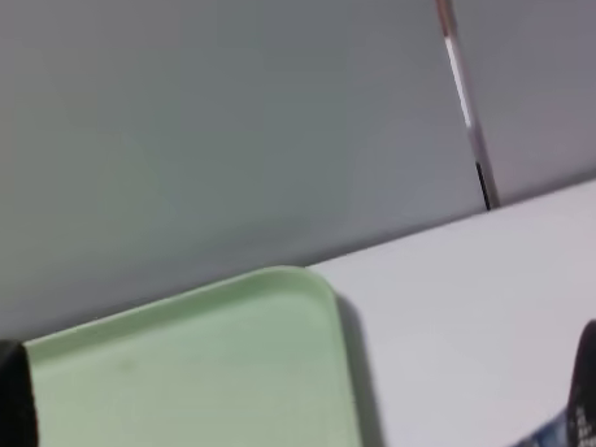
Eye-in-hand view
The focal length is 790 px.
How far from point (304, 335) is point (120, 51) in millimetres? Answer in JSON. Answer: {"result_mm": 134}
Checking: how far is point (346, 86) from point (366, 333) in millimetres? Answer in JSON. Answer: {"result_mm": 98}
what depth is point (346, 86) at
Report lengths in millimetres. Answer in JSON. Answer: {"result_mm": 311}
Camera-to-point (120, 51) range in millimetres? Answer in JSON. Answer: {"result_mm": 294}
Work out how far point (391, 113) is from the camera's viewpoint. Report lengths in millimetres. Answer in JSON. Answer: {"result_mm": 320}
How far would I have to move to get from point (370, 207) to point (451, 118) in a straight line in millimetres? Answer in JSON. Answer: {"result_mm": 53}
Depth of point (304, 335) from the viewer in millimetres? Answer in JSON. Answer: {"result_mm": 323}
